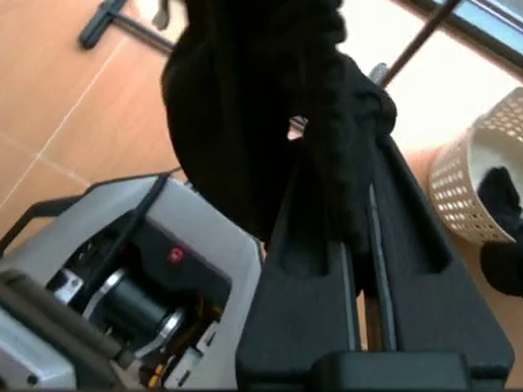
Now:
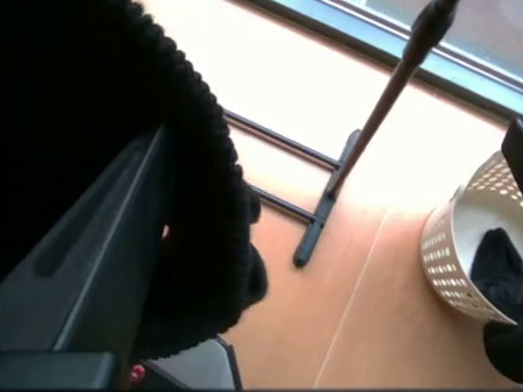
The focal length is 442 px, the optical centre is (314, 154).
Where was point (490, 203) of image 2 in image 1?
[498, 143]
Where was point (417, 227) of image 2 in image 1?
[428, 158]
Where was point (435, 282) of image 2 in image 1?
[440, 207]
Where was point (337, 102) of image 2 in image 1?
[365, 36]
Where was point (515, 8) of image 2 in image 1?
out of view
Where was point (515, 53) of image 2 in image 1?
out of view
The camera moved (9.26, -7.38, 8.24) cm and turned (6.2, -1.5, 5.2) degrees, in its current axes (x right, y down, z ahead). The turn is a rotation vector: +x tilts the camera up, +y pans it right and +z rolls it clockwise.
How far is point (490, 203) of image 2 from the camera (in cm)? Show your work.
In image 1: (498, 143)
Lens distortion: small
Corrected for the turn = (498, 143) rotated by (-6.2, 1.5, -5.2) degrees = (512, 174)
Parallax in y = 174 - 203 = -29 px
Pixels from centre = 174 - 154 = 20 px
Depth = (focal length * move down - pixels from centre * move ahead) / parallax = (442 * (-7.38) - 20 * 8.24) / (-29) = (-3261.96 - 164.8) / (-29) = -3426.76 / (-29) = 118.2 cm
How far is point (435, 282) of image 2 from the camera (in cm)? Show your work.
In image 1: (440, 207)
Lens distortion: small
Corrected for the turn = (440, 207) rotated by (-6.2, 1.5, -5.2) degrees = (462, 244)
Parallax in y = 244 - 282 = -38 px
Pixels from centre = 244 - 154 = 90 px
Depth = (focal length * move down - pixels from centre * move ahead) / parallax = (442 * (-7.38) - 90 * 8.24) / (-38) = (-3261.96 - 741.6) / (-38) = -4003.56 / (-38) = 105.4 cm
